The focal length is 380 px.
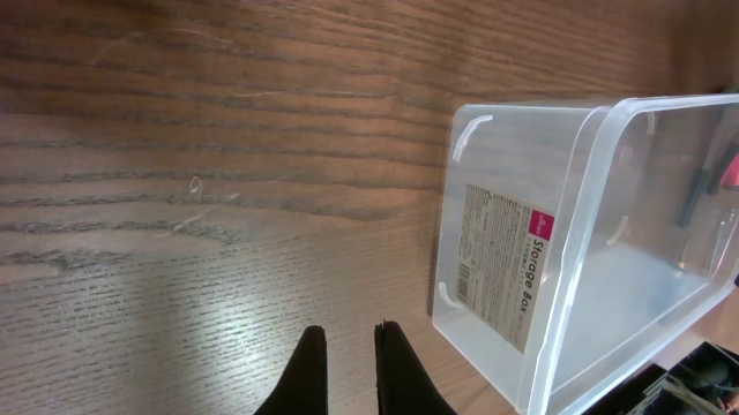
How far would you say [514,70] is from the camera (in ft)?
0.81

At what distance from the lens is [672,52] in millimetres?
360

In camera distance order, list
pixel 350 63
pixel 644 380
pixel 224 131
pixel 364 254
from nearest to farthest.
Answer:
1. pixel 224 131
2. pixel 350 63
3. pixel 364 254
4. pixel 644 380

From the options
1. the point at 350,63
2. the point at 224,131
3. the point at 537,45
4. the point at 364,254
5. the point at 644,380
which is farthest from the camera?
the point at 644,380

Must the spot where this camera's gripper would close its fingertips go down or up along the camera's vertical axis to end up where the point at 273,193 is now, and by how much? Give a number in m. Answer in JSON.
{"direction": "up", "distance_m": 0.041}

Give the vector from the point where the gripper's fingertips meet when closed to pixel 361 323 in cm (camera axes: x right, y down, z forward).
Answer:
(-0.5, 4.1, 14.9)

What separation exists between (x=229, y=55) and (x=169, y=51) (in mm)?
22

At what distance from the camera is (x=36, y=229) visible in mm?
138

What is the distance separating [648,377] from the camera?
2.223ft

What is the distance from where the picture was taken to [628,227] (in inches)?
16.77

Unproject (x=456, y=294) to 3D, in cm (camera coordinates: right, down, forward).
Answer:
(5.5, 5.5, 24.0)

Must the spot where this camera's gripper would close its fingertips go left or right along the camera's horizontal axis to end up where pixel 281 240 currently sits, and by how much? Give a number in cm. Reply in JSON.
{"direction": "left", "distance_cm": 4.6}

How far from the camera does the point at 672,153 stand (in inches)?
16.92

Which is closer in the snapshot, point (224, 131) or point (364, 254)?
point (224, 131)

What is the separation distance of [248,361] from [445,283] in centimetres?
13.0

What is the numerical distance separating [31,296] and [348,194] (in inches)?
5.55

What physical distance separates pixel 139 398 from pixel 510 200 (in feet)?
0.67

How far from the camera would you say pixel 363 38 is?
184 millimetres

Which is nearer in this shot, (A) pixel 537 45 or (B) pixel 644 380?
(A) pixel 537 45

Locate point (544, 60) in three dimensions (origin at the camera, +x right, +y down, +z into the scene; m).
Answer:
(0.122, -0.104, 0.262)

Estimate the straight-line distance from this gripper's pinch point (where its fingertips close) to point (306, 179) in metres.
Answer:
0.11

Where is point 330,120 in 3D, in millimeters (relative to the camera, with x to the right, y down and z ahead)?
(-20, -44, 188)

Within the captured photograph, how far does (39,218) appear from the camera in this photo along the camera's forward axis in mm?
137

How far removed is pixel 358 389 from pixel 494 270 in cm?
13.2

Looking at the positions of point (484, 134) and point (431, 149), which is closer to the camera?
point (484, 134)

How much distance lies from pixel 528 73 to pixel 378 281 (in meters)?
0.17

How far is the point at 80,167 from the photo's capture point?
0.14 meters
